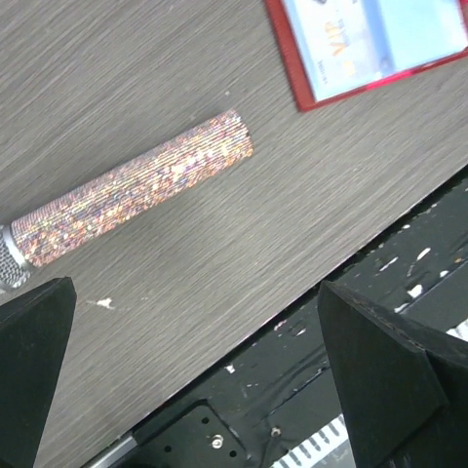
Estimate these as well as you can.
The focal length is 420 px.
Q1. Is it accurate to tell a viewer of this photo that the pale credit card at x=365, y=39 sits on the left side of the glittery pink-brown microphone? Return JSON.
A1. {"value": "no"}

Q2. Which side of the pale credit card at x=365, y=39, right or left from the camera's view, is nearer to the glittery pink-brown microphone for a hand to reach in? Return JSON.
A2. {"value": "left"}

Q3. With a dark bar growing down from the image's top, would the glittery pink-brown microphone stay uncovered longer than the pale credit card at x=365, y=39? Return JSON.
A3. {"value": "yes"}

